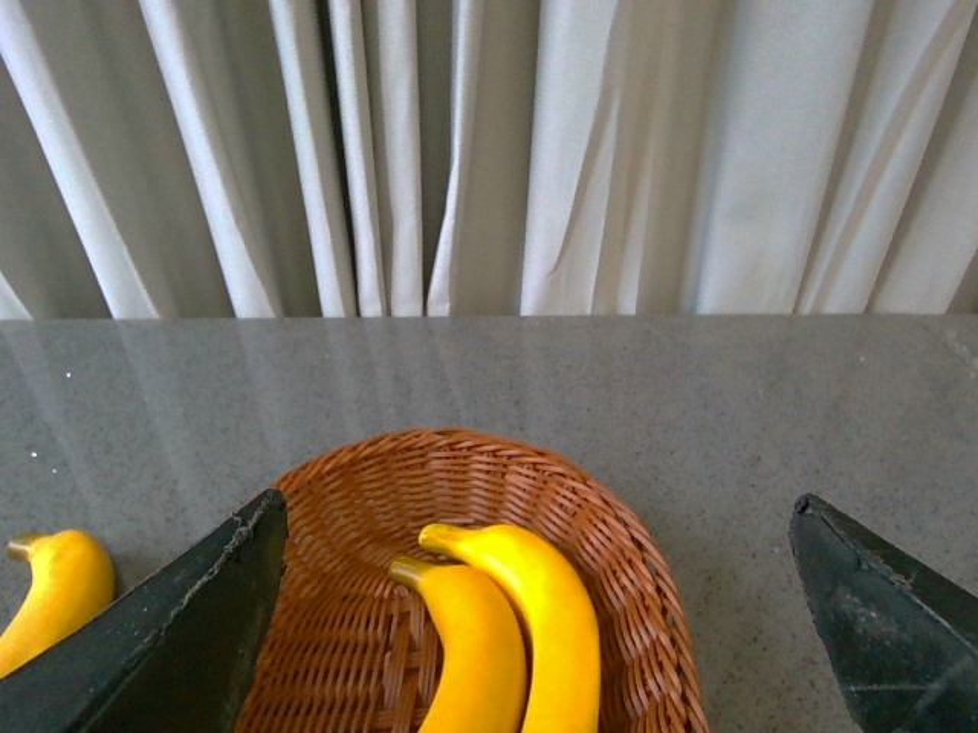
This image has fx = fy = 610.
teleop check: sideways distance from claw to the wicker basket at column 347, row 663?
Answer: Left 8.2 centimetres
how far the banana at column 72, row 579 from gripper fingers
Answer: 34.6 centimetres
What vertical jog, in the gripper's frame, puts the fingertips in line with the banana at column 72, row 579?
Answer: Down 19.6 centimetres
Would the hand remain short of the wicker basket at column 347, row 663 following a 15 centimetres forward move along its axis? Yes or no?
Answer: No
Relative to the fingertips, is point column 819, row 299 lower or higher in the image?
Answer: Higher
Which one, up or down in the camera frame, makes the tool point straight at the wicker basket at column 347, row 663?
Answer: Down
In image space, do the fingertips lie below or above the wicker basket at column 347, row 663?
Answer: Above
